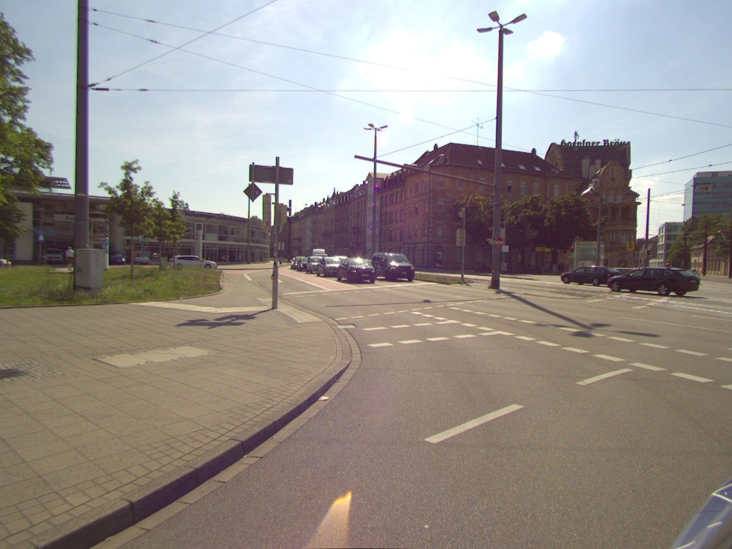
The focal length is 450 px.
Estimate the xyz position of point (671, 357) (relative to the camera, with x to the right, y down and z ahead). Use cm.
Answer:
(495, 128, 740)

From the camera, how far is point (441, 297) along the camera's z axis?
61.2ft

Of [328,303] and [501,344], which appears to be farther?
[328,303]

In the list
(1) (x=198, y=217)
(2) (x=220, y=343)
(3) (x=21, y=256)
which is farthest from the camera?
(1) (x=198, y=217)

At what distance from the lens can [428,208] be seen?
2796 inches

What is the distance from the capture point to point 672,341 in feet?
29.2

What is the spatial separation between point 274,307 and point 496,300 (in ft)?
27.6

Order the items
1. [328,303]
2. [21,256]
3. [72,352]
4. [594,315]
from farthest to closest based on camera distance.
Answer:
[21,256] → [328,303] → [594,315] → [72,352]

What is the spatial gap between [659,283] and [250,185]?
22.5m

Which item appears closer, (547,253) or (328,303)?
(328,303)

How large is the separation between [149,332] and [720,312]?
16659 millimetres

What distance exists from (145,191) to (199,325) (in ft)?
46.8

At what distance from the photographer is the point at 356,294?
19488mm

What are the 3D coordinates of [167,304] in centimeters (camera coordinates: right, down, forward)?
(-562, 83, 1283)

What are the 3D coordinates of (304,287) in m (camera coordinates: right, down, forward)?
(-3.06, 0.66, 22.64)

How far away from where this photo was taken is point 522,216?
61689mm

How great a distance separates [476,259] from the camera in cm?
7069

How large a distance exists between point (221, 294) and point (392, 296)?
6828 millimetres

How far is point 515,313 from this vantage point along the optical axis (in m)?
13.4

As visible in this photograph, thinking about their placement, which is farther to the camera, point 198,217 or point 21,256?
point 198,217

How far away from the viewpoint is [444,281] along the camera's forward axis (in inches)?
1097

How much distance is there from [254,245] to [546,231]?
4625 cm

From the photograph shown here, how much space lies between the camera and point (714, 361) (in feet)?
23.4
